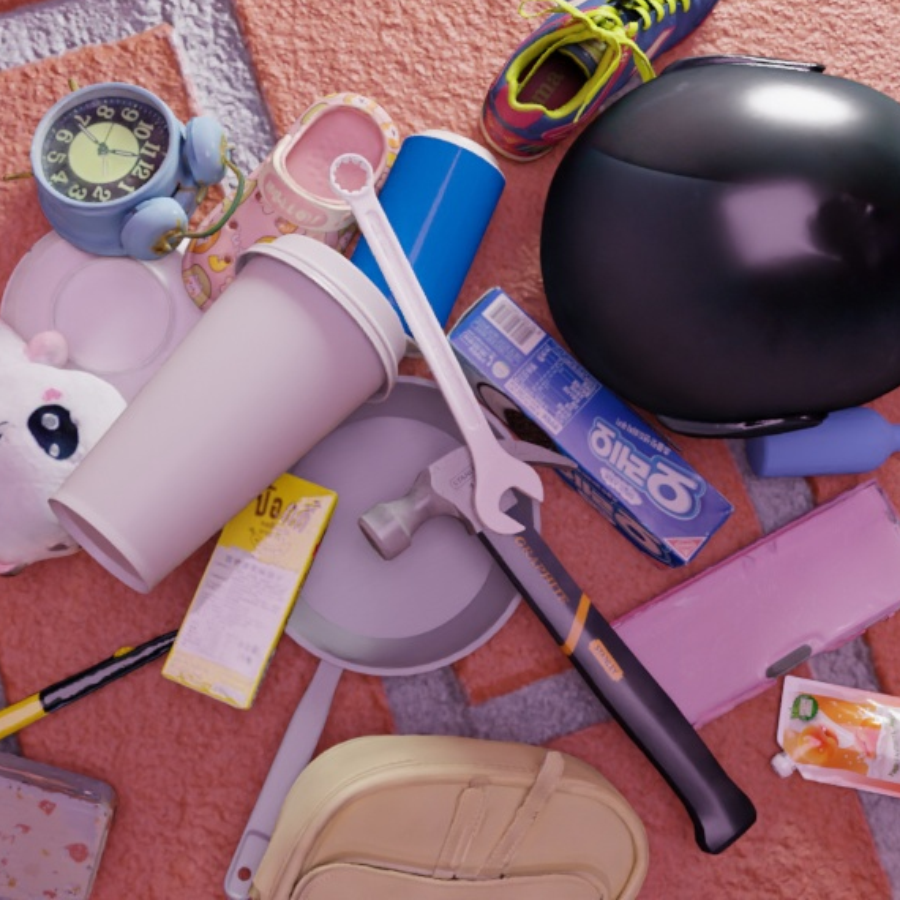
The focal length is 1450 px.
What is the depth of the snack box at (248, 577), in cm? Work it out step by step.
Opposite edges: (297, 477), (203, 695)
Physical size parallel to the image plane ≈ 15.3 cm
Size in pixels = √((297 - 203)² + (695 - 477)²) = 237 px
Distance = focal length · physical size / size in pixels = 1450 · 15.3 / 237 = 93.6 cm
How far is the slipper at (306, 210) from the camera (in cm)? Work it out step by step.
Opposite edges: (378, 103), (199, 306)
Physical size parallel to the image plane ≈ 18.7 cm
Size in pixels = √((378 - 199)² + (306 - 103)²) = 271 px
Distance = focal length · physical size / size in pixels = 1450 · 18.7 / 271 = 100.1 cm
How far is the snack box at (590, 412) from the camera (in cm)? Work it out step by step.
Opposite edges: (459, 318), (706, 543)
Physical size parallel to the image plane ≈ 23.1 cm
Size in pixels = √((706 - 459)² + (543 - 318)²) = 334 px
Distance = focal length · physical size / size in pixels = 1450 · 23.1 / 334 = 100.3 cm
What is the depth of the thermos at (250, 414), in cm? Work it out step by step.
Opposite edges: (67, 532), (368, 278)
Physical size parallel to the image plane ≈ 24.4 cm
Size in pixels = √((368 - 67)² + (532 - 278)²) = 394 px
Distance = focal length · physical size / size in pixels = 1450 · 24.4 / 394 = 89.8 cm
